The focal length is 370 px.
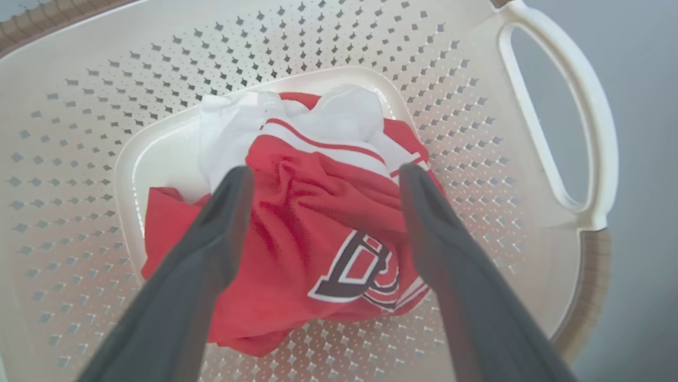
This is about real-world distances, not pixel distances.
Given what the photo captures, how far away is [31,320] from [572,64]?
0.957 ft

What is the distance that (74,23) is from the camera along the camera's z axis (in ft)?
0.557

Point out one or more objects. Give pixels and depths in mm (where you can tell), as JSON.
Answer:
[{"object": "clothes", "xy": [306, 232]}, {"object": "basket", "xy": [78, 81], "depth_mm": 206}]

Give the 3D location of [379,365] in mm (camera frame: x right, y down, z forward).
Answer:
(23, 101, 227)

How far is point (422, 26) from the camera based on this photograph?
0.238 metres

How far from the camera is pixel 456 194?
11.86 inches

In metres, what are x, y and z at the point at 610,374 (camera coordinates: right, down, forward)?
(0.247, 0.166, 0.349)

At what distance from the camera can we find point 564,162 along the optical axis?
336 mm

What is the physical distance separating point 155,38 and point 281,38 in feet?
0.257

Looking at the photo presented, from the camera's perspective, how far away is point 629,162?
345 mm

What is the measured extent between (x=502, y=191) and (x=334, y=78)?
0.521 ft

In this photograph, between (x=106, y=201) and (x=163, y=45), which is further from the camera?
(x=106, y=201)

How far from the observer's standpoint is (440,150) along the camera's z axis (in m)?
0.307

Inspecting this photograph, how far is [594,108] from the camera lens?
17.1 centimetres

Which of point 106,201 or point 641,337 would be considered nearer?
point 106,201

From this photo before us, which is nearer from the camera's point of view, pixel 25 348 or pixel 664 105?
pixel 25 348

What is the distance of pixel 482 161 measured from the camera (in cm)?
26.3
